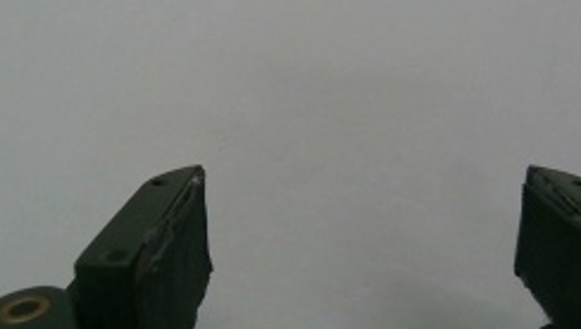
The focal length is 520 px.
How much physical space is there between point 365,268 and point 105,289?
0.273 ft

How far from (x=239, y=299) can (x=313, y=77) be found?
0.078 m

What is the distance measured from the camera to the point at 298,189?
0.498 feet

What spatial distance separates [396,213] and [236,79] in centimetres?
7.1

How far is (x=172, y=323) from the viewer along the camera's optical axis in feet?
0.262

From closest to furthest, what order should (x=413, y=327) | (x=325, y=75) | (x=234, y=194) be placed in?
1. (x=413, y=327)
2. (x=234, y=194)
3. (x=325, y=75)

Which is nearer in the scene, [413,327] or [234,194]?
[413,327]

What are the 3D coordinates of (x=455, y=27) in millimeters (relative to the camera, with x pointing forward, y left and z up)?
(181, -59, 49)

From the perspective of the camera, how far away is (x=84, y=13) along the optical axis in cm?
20.0

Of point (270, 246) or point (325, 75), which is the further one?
point (325, 75)

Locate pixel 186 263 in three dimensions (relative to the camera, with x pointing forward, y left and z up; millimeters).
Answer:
(87, 17, -16)

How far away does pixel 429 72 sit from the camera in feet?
0.562

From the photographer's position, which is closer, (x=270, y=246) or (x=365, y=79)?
(x=270, y=246)

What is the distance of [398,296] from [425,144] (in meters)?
0.049

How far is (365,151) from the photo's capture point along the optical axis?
0.157 metres

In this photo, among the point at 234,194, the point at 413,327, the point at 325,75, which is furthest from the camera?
the point at 325,75

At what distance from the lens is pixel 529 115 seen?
15.9 cm

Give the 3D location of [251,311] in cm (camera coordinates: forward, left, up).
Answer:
(13.4, 1.0, -3.8)

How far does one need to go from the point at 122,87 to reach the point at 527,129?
0.435 ft

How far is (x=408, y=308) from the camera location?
13.1 centimetres

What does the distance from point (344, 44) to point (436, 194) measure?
6.5 centimetres

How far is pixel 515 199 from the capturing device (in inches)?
5.69

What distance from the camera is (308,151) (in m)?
0.159
